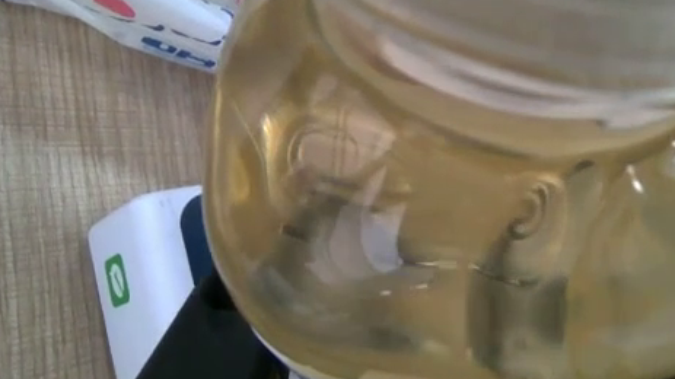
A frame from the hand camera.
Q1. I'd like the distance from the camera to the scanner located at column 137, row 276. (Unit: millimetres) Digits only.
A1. 165

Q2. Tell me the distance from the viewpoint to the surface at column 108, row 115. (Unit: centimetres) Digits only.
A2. 21.8

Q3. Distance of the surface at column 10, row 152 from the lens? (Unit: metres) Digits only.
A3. 0.192

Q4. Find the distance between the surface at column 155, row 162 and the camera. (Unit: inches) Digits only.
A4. 8.8

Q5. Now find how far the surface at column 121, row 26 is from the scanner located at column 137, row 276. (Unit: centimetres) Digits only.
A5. 10.0

